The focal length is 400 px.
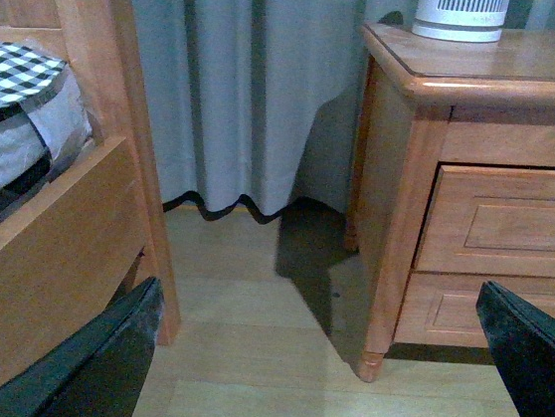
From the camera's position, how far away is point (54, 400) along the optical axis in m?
0.062

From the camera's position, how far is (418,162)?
0.414 meters

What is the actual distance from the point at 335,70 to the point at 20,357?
0.741 meters

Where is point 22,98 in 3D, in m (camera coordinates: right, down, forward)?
(-0.223, -0.096, 0.348)

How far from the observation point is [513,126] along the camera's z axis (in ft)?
1.283

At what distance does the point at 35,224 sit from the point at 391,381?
1.812 feet

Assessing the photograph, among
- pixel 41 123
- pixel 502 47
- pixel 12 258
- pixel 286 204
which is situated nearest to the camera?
pixel 12 258

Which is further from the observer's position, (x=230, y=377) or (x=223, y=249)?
(x=223, y=249)

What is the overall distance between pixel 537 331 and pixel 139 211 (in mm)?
516

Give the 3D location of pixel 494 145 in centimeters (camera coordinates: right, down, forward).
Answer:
(22.3, -6.4, 40.3)

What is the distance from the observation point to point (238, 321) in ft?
2.409

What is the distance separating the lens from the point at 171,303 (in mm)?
663

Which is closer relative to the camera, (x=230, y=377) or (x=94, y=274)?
(x=94, y=274)

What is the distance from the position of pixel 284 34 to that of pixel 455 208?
1.690 feet

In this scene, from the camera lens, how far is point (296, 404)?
598mm

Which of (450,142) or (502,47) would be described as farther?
(502,47)

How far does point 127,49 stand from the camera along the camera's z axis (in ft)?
1.519

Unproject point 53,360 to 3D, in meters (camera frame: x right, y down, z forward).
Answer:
(-0.039, 0.027, 0.070)

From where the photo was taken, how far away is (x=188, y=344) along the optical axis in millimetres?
688

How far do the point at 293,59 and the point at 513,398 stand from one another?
2.643 ft

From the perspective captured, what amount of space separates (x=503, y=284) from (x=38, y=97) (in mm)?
561

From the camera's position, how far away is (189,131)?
0.952 meters

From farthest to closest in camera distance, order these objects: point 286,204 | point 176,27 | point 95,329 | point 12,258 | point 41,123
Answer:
point 286,204 → point 176,27 → point 41,123 → point 12,258 → point 95,329
